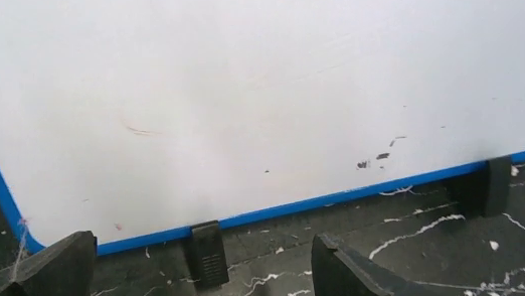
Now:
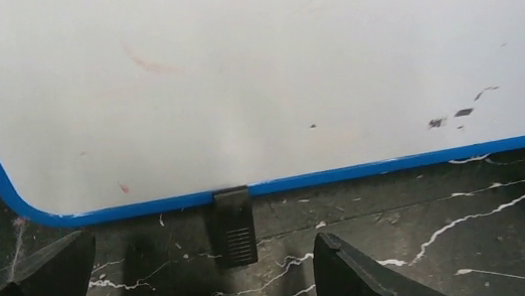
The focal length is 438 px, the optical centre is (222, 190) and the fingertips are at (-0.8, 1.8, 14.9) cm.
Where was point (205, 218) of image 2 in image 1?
[184, 248]
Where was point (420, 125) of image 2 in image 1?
[351, 167]
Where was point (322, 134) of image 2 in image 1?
[275, 177]
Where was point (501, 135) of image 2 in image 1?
[414, 172]
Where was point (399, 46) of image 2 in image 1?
[328, 110]
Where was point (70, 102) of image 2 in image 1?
[77, 159]
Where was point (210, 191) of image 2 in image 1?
[188, 226]
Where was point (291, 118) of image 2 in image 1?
[250, 166]
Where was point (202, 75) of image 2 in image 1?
[180, 136]
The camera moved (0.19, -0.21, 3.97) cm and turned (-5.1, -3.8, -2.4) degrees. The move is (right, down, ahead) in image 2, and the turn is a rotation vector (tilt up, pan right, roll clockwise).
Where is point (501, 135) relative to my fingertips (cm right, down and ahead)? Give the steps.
Match in image 1: (414, 172)
Lens distortion: small
Corrected for the turn = (414, 172) rotated by (5.1, 3.8, 2.4) degrees = (453, 141)
Disparity in x = 453 - 501 = -48 px
Pixels from centre = 453 - 222 = 231 px
Depth = (focal length * move right - pixels from centre * move ahead) / disparity = (438 * 0.19 - 231 * 3.97) / (-48) = (83.22 - 917.07) / (-48) = -833.85 / (-48) = 17.4 cm
Right of the camera = (x - centre x) * depth / focal length = (501 - 222) * 17.4 / 438 = 11.1 cm
Down from the camera = (y - centre y) * depth / focal length = (135 - 190) * 17.4 / 438 = -2.2 cm
Offset = (right, down, depth) - fingertips = (11.1, -2.2, 17.4) - (-0.8, 1.8, 14.9) = (11.9, -4.0, 2.5) cm
Between the fingers? no
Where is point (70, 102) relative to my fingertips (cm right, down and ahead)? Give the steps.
Match in image 1: (77, 159)
Lens distortion: small
Corrected for the turn = (77, 159) rotated by (5.1, 3.8, 2.4) degrees = (109, 115)
Disparity in x = 109 - 70 = 39 px
Pixels from centre = 109 - 222 = -113 px
Depth = (focal length * move right - pixels from centre * move ahead) / disparity = (438 * 0.19 - (-113) * 3.97) / 39 = (83.22 - (-448.61)) / 39 = 531.83 / 39 = 13.6 cm
Right of the camera = (x - centre x) * depth / focal length = (70 - 222) * 13.6 / 438 = -4.7 cm
Down from the camera = (y - centre y) * depth / focal length = (102 - 190) * 13.6 / 438 = -2.7 cm
Offset = (right, down, depth) - fingertips = (-4.7, -2.7, 13.6) - (-0.8, 1.8, 14.9) = (-3.9, -4.5, -1.3) cm
Between the fingers? no
